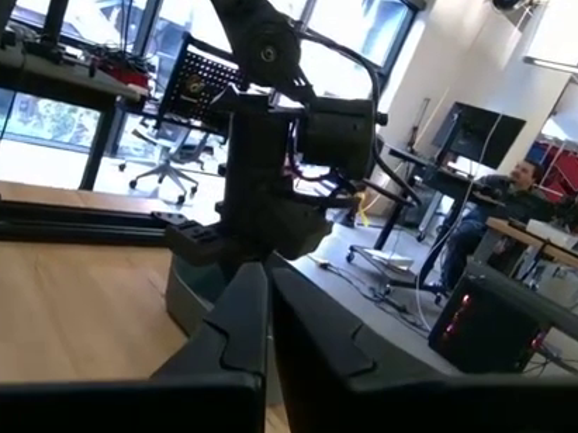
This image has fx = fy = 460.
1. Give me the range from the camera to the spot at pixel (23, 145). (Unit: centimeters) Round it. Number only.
297
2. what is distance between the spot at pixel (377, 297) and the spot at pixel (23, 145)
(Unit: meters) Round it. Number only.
2.73
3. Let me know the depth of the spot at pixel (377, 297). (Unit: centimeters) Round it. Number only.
333
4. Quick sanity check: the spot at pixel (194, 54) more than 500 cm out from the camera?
No
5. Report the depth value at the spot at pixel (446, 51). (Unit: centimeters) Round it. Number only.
529
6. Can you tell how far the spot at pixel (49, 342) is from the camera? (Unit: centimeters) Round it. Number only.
37
